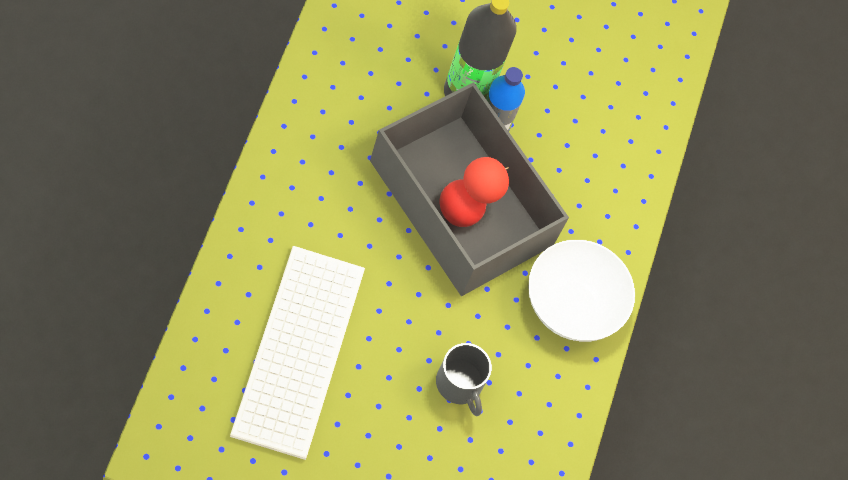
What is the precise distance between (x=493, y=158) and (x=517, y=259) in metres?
0.210

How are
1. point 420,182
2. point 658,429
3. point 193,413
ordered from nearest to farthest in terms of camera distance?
point 193,413
point 420,182
point 658,429

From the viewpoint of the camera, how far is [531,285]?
304.1 cm

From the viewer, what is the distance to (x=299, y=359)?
9.683ft

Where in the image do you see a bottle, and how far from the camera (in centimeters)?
(507, 95), 306.9 centimeters

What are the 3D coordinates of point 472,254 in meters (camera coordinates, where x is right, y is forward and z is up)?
(0.085, 3.094, -0.025)

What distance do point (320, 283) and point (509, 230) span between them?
35.9 centimetres

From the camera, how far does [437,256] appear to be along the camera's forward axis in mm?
3070

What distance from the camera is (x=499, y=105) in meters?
3.089

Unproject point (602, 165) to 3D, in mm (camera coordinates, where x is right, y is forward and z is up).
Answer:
(326, 3212, 136)

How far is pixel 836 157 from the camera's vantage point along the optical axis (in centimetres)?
404.7

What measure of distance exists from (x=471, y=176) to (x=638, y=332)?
3.055 ft

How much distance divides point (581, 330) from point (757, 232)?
100.8cm

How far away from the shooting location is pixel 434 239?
304.5 cm

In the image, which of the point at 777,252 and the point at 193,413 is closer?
the point at 193,413

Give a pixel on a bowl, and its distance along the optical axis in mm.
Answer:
(581, 290), 3097 mm

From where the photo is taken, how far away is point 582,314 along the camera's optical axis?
3.079m

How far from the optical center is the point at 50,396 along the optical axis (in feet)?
11.563

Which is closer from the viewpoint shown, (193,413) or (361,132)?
(193,413)
